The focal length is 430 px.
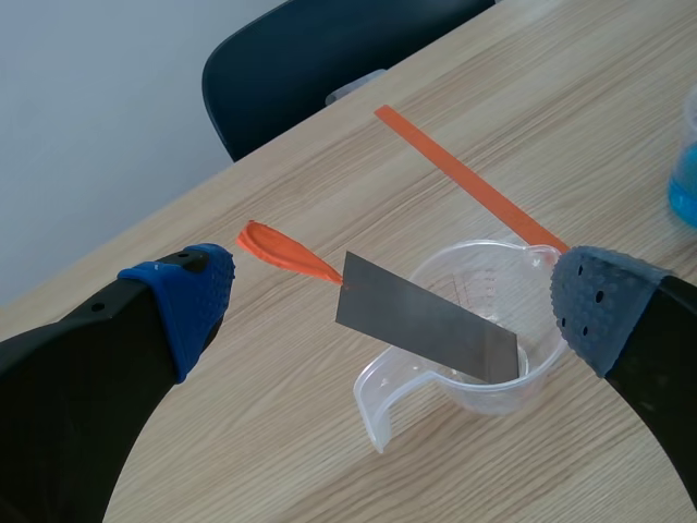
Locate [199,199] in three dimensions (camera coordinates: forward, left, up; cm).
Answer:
(52.2, 18.6, 8.5)

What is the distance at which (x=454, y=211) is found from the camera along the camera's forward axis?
0.394 m

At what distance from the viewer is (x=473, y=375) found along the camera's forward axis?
262 mm

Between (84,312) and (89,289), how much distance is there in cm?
48.2

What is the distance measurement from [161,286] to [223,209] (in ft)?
1.402

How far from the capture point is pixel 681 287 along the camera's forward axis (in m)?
0.078

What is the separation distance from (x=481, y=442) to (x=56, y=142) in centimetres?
95.1

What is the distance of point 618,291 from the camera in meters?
0.088

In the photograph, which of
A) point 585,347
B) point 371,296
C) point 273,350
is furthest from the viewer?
point 273,350

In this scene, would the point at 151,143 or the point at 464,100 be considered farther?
the point at 151,143

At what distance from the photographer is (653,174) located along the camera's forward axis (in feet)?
1.159

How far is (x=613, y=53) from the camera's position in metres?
0.451

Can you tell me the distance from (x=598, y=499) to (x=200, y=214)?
18.04 inches

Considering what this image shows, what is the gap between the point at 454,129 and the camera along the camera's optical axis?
0.458 m

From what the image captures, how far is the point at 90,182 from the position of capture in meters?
0.913

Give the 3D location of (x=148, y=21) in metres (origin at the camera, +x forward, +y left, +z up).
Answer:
(0.879, 0.422, 0.515)

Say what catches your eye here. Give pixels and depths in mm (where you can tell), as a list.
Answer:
- clear measuring cup (540, 361)
- grey metal strip (425, 327): 252 mm
- orange tag (286, 250): 222 mm

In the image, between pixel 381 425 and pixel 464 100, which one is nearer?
pixel 381 425
